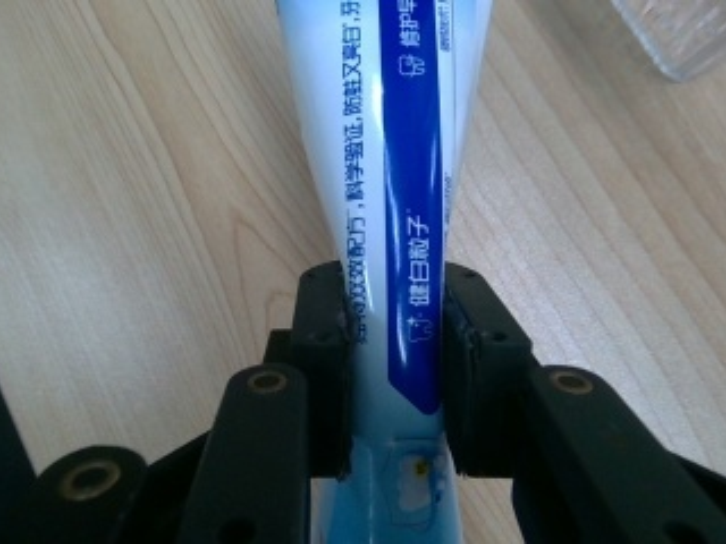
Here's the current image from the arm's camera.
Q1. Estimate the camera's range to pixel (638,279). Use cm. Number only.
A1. 16.1

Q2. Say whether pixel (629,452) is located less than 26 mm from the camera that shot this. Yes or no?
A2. no

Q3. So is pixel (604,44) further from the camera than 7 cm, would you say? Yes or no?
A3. yes

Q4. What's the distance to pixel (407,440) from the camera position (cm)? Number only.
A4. 8.1

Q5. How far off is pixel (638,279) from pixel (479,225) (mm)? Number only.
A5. 53

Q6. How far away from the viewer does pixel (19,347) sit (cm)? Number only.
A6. 16.7

